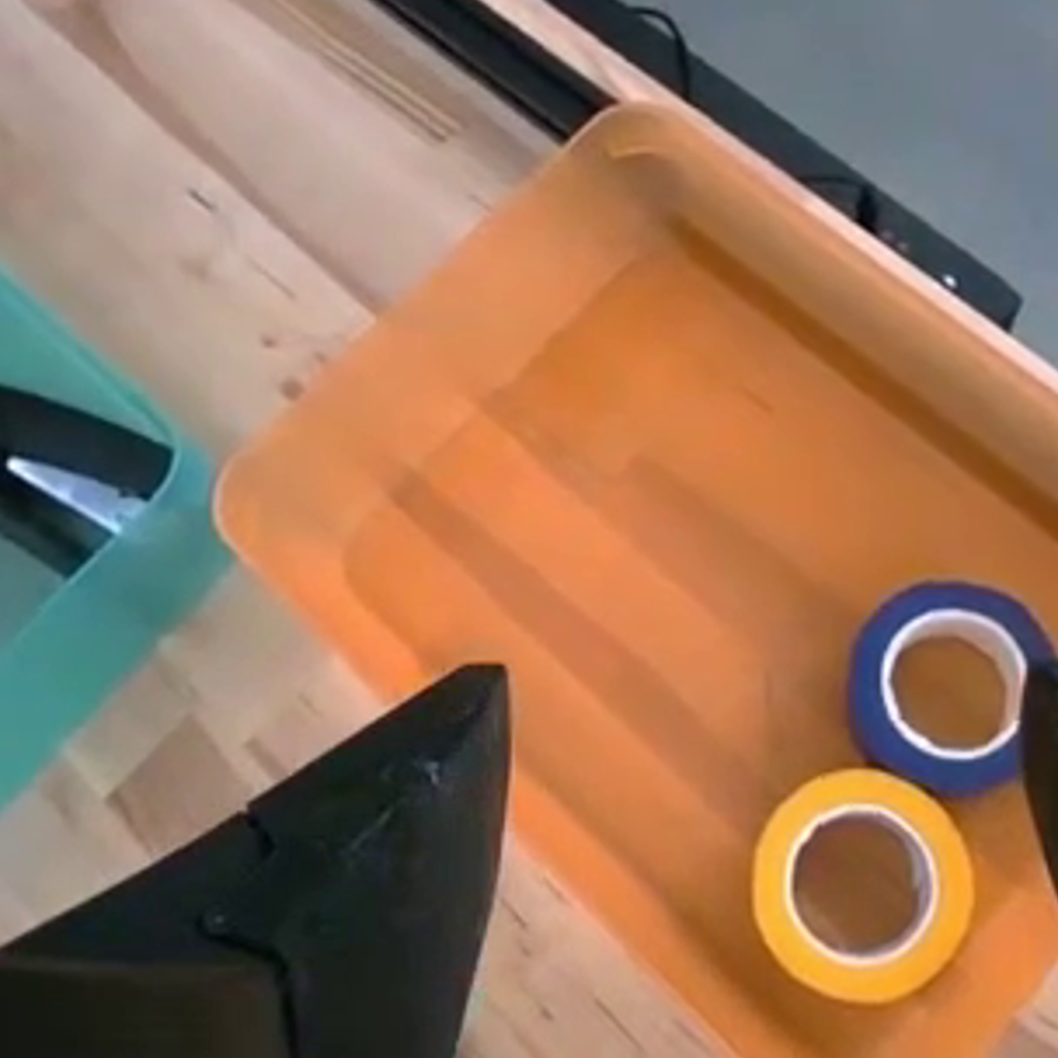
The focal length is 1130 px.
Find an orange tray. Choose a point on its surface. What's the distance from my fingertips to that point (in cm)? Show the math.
Where the fingertips would meet: at (783, 706), depth: about 10.9 cm
Orange tray: at (666, 436), depth: about 38.7 cm
Ahead = object depth - fingertip depth = 38.7 - 10.9 = 27.8 cm
Right of the fingertips: about -1.3 cm
Down from the fingertips: about -4.5 cm
Straight-line distance = sqrt(ahead^2 + right^2 + down^2) = sqrt(27.8^2 + (-1.3)^2 + (-4.5)^2) = 28.2 cm
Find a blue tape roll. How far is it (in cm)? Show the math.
Pixel: (944, 610)
Edges: (914, 779), (973, 586)
Size in the image = sqrt((973 - 914)^2 + (779 - 586)^2) = 202 px
True size: about 6.0 cm
Depth = focal length * true size / size in the image = 1130 * 6.0 / 202 = 33.6 cm
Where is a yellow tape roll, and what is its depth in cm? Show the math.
Pixel: (850, 795)
Edges: (760, 836), (963, 937)
Size in the image = sqrt((963 - 760)^2 + (937 - 836)^2) = 227 px
True size: about 6.0 cm
Depth = focal length * true size / size in the image = 1130 * 6.0 / 227 = 29.9 cm
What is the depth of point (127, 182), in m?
0.446
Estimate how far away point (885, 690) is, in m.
0.332
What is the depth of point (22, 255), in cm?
44.0
